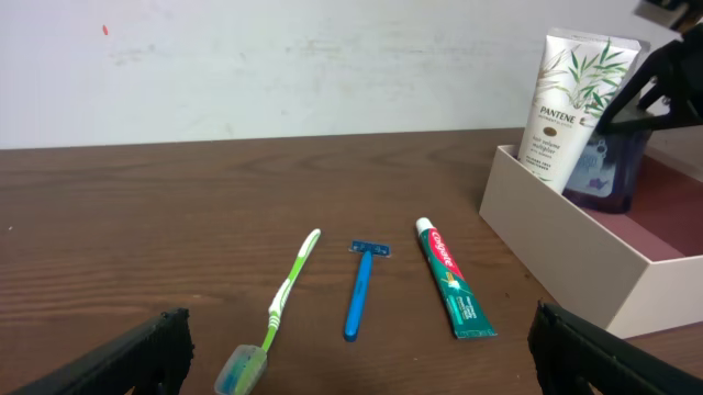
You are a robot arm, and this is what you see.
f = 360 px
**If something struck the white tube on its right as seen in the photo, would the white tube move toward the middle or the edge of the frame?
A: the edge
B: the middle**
B: the middle

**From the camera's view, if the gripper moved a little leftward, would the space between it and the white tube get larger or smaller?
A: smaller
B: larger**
B: larger

